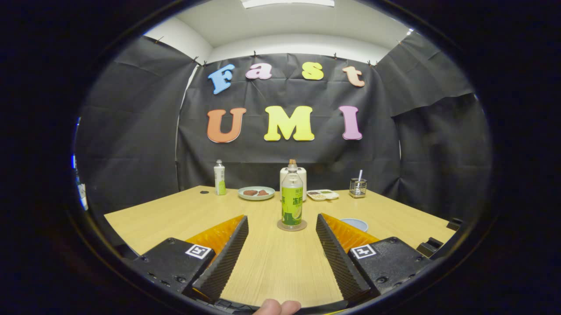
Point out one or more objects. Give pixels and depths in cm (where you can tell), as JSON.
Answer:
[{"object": "divided snack dish", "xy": [322, 194], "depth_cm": 67.9}, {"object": "wire holder", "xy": [358, 187]}, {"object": "pale blue cup", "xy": [356, 224]}, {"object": "clear bottle", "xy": [292, 199]}, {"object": "white jar", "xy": [303, 175]}, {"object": "wooden table", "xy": [175, 218], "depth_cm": 30.6}]

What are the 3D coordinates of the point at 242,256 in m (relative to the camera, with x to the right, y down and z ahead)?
(-0.084, 0.222, 0.208)

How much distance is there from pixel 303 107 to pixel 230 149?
1.976 feet

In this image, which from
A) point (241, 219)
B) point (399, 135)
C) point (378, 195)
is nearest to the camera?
point (241, 219)

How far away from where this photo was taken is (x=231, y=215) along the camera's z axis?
413 mm

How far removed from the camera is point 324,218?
13.3 cm

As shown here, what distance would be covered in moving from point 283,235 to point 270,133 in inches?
29.28

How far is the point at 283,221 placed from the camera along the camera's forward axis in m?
0.367

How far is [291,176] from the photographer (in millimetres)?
372

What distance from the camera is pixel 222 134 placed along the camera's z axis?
892 mm

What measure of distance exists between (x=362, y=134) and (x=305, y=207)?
75.1 cm

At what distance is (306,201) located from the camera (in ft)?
2.029

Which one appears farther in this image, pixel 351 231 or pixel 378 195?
pixel 378 195

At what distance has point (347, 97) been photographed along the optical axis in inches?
36.01

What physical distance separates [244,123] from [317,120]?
502 millimetres

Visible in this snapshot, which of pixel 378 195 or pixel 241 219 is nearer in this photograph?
pixel 241 219

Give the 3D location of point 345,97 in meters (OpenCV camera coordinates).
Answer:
(0.468, -0.556, 0.915)

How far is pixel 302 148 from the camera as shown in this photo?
2.973 feet
